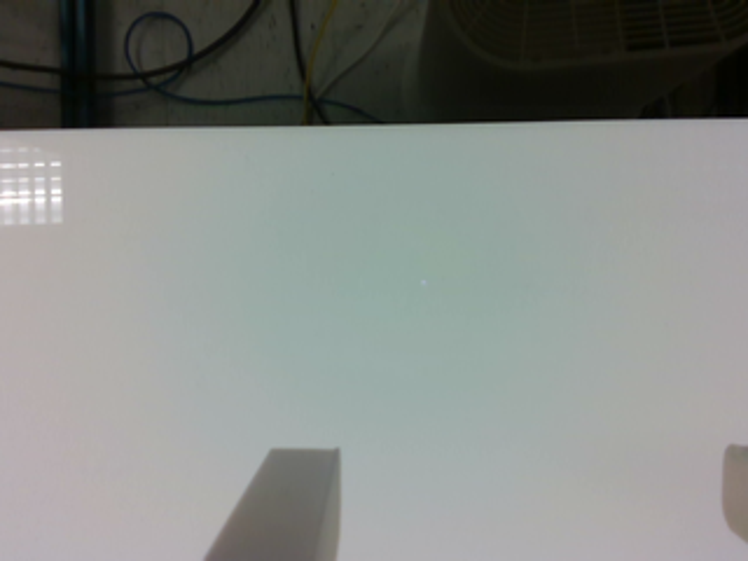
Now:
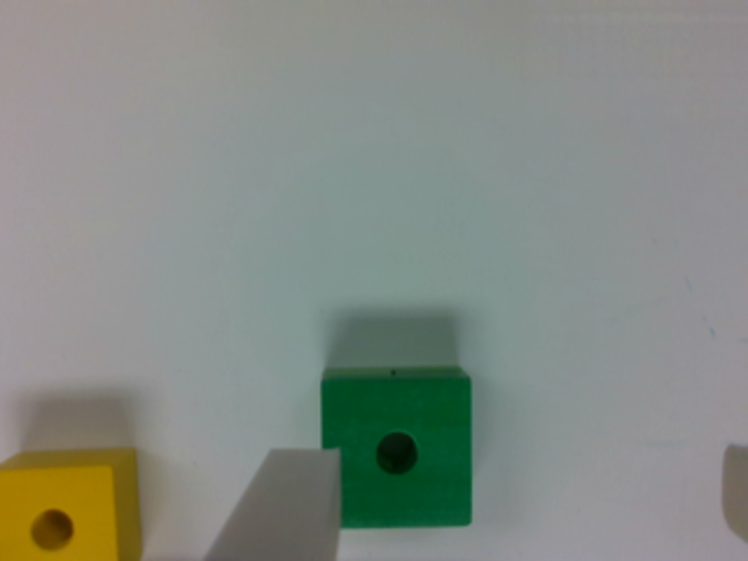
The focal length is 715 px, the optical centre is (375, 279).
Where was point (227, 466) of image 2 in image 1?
out of view
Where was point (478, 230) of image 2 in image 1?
out of view
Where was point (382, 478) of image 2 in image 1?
out of view
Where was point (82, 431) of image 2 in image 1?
out of view
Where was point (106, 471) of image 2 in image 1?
out of view
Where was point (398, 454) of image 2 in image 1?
out of view
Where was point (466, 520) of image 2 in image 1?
out of view
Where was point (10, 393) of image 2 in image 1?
out of view
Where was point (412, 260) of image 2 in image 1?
out of view
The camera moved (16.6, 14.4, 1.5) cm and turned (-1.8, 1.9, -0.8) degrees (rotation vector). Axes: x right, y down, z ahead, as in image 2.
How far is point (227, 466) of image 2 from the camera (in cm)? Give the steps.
In image 1: out of view, so can't triangulate
Depth by eye ≈ 29.6 cm
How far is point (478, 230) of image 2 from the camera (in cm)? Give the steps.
In image 1: out of view, so can't triangulate
Depth by eye ≈ 29.5 cm
